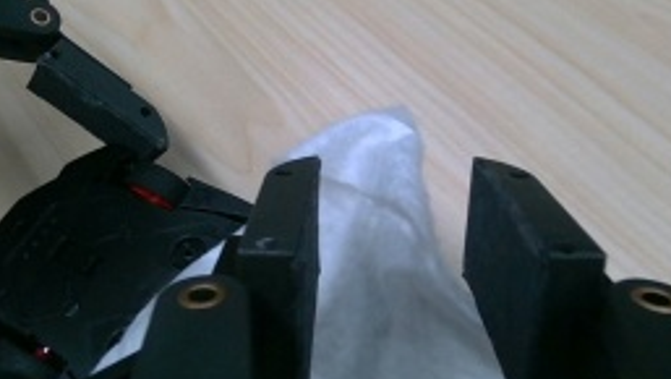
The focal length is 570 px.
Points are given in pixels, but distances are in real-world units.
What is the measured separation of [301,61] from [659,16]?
6.37 inches

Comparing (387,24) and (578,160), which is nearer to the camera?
(578,160)

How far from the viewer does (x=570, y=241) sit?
73 millimetres

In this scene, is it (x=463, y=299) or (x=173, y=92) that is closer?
(x=463, y=299)

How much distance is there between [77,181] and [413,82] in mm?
128

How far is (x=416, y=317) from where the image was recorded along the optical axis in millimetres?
169

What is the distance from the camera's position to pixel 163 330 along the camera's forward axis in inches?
2.49

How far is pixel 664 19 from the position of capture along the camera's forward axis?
0.810ft

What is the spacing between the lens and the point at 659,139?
0.212 m

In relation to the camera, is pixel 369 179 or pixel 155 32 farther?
pixel 155 32

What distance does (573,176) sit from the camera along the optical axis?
0.663ft

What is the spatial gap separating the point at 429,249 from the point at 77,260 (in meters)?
0.102

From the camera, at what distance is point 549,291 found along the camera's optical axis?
7.1 centimetres

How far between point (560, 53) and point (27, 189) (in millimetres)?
211

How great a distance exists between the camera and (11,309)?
5.62 inches

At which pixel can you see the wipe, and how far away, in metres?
(374, 280), 0.172 metres

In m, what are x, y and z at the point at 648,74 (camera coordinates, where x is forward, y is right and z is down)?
(0.229, 0.129, -0.047)

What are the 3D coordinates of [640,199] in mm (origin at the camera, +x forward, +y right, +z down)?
(197, 107, 4)
